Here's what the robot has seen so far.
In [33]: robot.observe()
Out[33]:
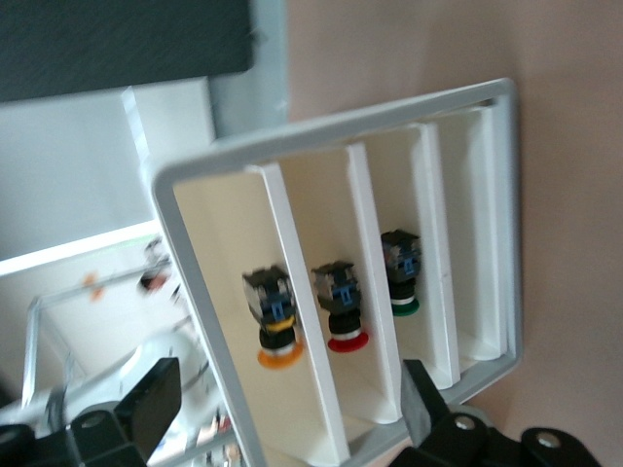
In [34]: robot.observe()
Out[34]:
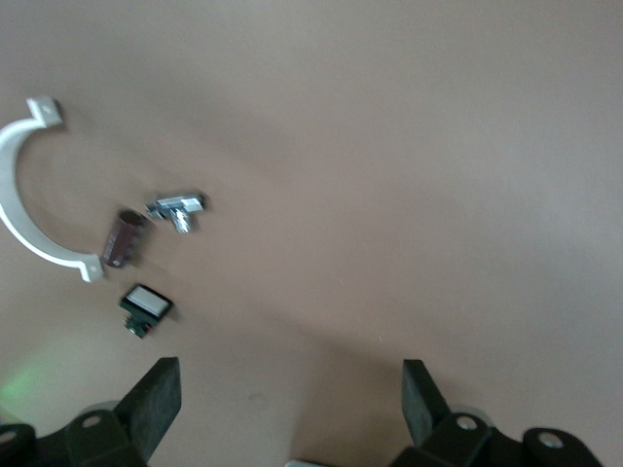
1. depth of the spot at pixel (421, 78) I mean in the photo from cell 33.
400 mm
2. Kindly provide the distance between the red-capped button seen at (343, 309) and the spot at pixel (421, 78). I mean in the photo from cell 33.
258 mm
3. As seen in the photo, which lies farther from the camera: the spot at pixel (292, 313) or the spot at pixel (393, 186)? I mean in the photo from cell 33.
The spot at pixel (393, 186)
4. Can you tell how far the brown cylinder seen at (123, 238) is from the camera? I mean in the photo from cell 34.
404 mm
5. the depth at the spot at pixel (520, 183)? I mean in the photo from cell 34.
353 mm
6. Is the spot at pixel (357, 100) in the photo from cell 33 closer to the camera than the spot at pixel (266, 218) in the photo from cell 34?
No
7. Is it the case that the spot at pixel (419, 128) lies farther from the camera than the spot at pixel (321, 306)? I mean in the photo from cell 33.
No
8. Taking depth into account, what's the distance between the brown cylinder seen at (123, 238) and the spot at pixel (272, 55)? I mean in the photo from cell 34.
244 mm
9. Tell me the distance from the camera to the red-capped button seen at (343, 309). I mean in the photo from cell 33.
341 mm
